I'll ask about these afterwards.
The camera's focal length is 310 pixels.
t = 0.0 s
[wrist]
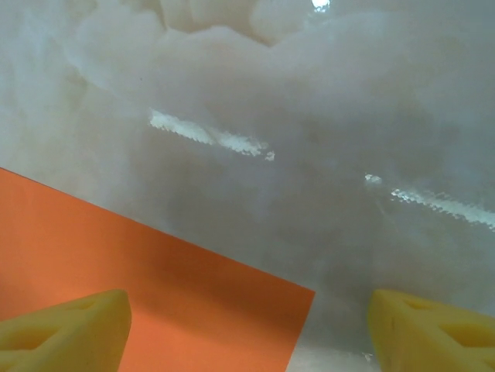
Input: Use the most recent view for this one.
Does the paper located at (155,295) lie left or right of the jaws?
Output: left
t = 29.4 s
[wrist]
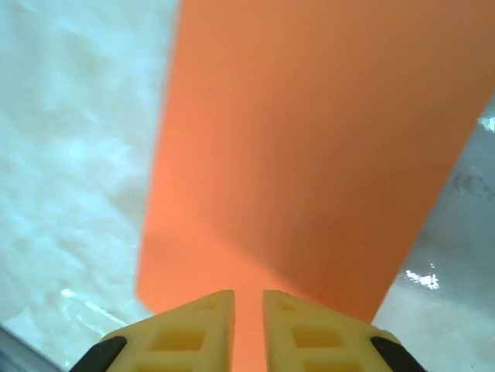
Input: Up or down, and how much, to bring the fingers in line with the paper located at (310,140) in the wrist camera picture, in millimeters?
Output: 44 up
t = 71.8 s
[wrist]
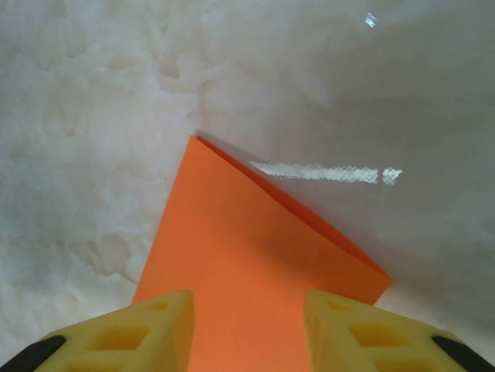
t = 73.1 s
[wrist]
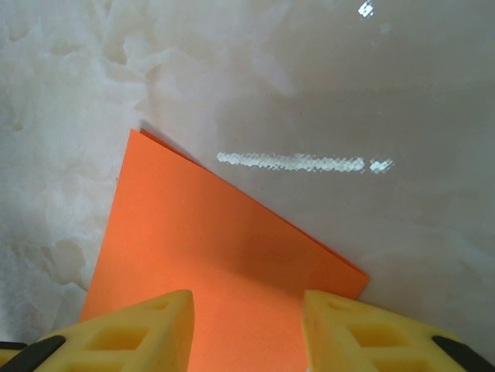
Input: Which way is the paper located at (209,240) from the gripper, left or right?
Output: left
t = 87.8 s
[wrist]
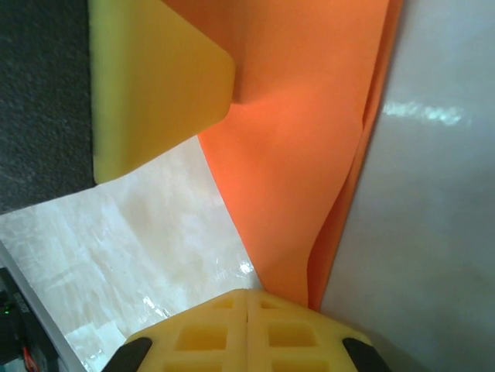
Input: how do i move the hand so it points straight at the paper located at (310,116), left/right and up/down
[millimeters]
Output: 13 to the right, then 58 up
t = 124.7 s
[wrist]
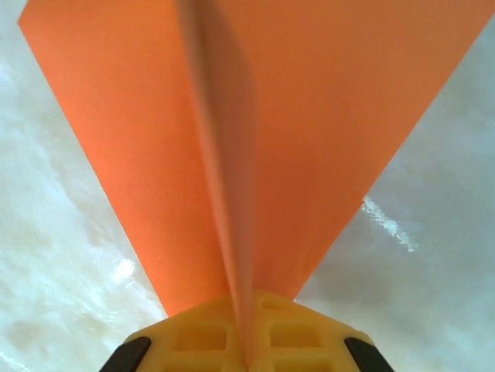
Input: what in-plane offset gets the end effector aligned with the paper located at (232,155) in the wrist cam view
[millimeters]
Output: 5 to the left, then 43 up
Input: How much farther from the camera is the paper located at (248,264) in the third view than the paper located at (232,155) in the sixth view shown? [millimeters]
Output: 38
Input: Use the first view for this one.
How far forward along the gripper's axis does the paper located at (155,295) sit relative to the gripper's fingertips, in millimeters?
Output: 13
